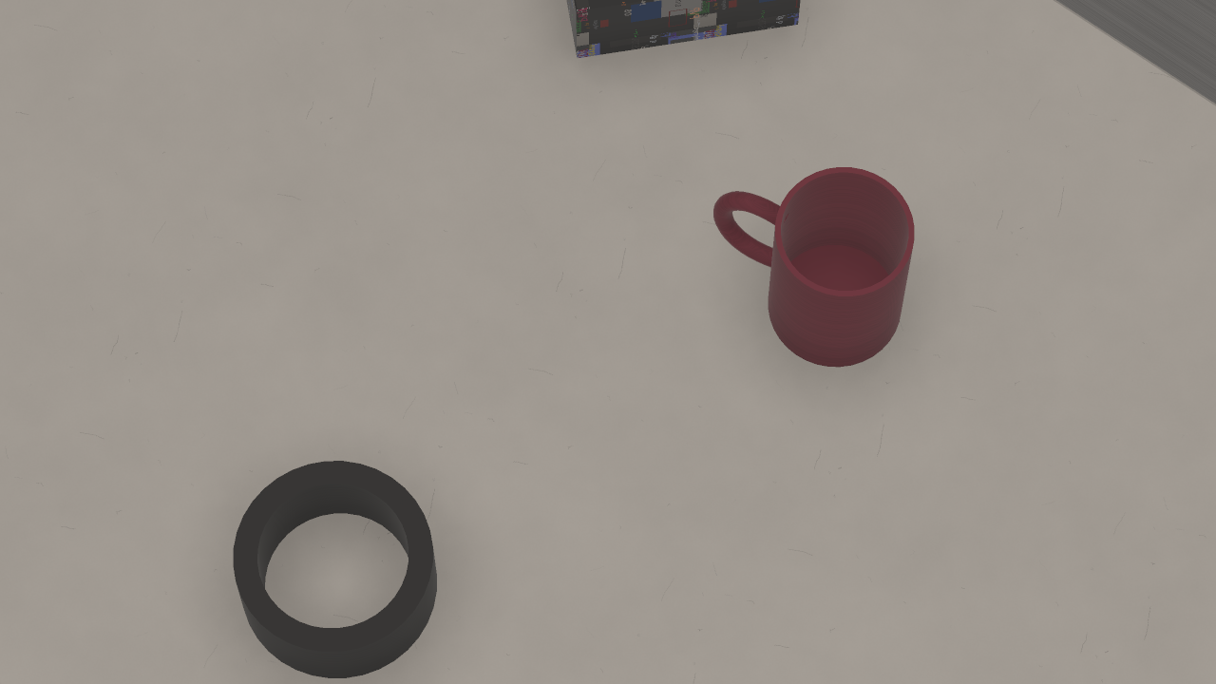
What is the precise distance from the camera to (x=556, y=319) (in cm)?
217.0

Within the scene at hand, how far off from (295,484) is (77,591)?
13.1 cm

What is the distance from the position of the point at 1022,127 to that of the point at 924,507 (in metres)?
0.221

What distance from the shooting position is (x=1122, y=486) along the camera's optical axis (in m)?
2.138

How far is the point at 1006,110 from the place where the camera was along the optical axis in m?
2.212

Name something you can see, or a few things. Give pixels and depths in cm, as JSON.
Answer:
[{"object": "mug", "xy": [831, 252], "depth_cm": 217.9}]

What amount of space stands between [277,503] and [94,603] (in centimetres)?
11.4

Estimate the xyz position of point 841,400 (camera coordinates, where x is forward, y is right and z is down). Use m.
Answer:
(2.154, 0.121, 0.030)

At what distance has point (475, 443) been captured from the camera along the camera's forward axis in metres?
2.147

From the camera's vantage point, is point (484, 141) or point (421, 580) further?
point (484, 141)

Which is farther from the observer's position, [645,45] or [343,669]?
[645,45]

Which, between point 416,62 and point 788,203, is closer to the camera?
point 788,203

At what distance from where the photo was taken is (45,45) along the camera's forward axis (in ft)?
7.305

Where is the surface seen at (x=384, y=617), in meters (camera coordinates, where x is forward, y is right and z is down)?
(2.064, -0.112, 0.137)

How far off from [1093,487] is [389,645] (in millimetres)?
374

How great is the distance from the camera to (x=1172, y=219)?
7.184 feet

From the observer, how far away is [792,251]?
216.5 cm

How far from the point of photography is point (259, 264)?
2182 millimetres
